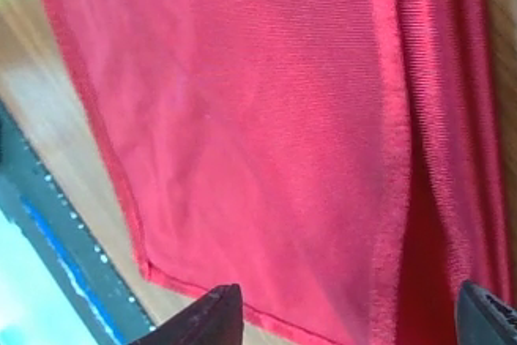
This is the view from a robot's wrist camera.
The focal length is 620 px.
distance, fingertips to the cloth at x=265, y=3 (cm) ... 9
